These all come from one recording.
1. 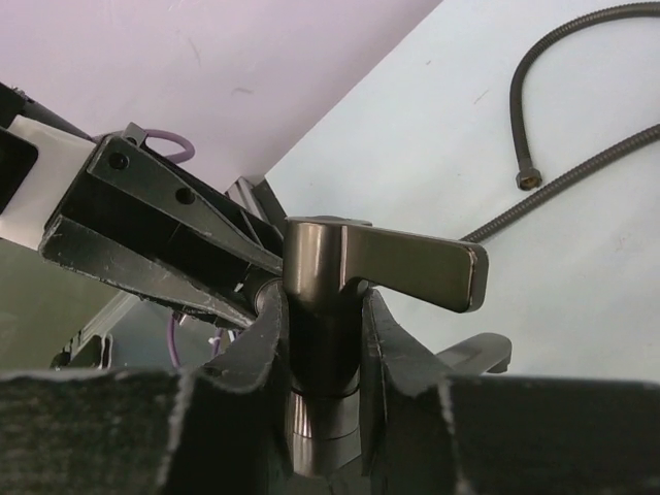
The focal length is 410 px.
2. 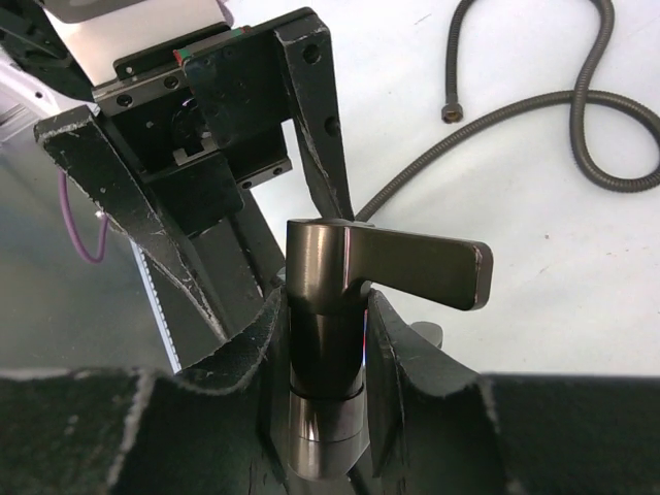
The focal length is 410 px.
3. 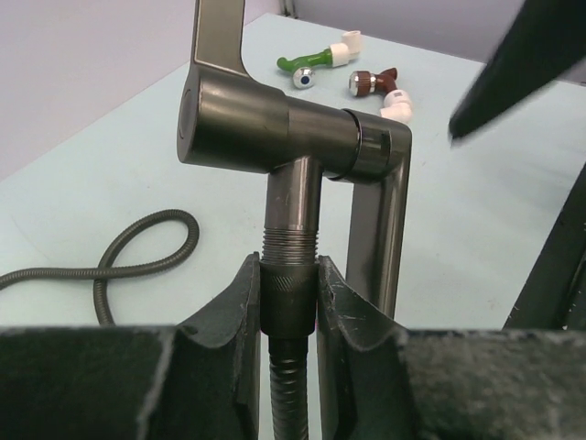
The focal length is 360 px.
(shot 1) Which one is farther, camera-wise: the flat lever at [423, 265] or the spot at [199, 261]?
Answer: spot at [199, 261]
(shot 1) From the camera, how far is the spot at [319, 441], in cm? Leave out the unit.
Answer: 13.1
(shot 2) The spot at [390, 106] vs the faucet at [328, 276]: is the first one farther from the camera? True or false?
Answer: true
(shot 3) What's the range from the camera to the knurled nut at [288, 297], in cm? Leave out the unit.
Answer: 12.1
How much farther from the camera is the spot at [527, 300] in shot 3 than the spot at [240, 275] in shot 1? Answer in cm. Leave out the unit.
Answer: 11.4
